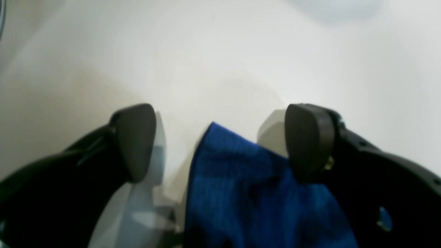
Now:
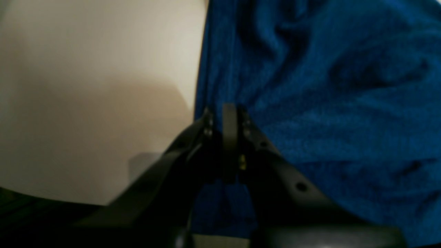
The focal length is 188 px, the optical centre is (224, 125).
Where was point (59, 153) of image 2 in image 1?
out of view
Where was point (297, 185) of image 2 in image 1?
on the gripper
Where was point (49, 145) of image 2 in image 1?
out of view
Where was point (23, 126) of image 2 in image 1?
out of view
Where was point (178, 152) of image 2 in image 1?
on the gripper
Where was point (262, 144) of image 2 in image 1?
on the gripper
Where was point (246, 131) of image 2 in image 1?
on the gripper
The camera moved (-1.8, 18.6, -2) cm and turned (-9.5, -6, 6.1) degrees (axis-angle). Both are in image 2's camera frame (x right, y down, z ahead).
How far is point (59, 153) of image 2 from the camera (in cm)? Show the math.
In image 1: out of view, so can't triangulate
Depth ≈ 17.9 cm
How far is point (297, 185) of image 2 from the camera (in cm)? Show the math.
In image 1: it moves with the camera, so can't triangulate
Depth ≈ 6.4 cm
